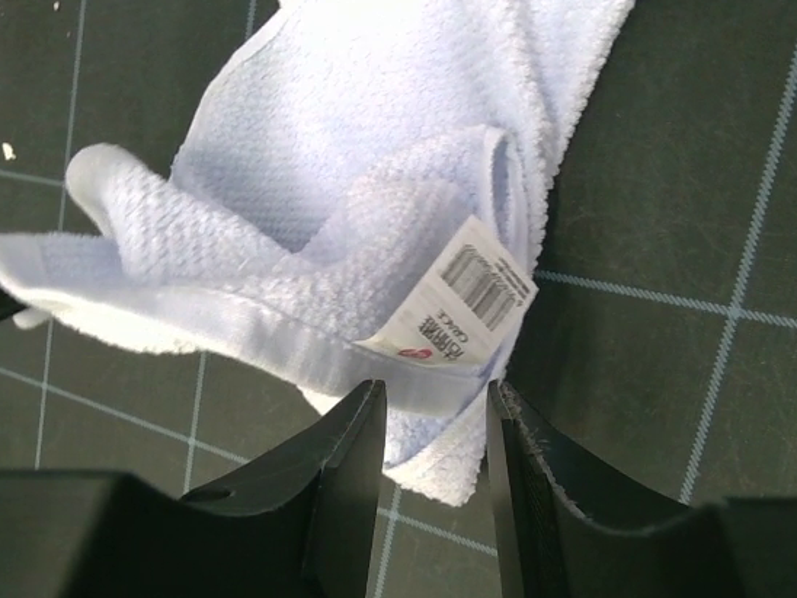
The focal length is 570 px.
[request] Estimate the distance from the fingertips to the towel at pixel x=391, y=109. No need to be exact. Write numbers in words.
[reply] five inches
